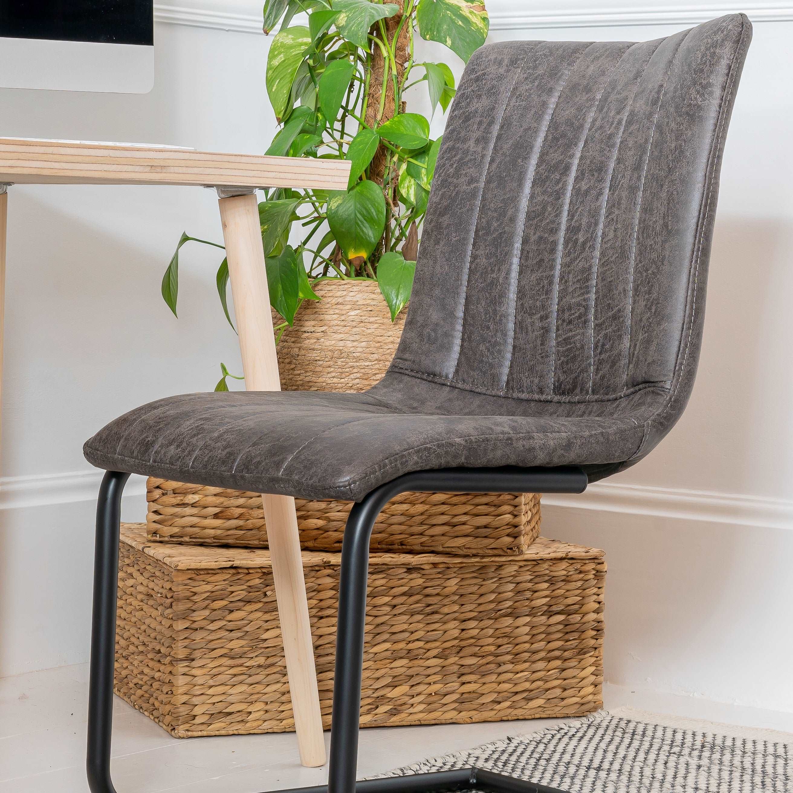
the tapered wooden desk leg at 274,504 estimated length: 0.70 m
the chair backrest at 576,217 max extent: 0.51 m
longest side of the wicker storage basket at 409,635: 0.66 m
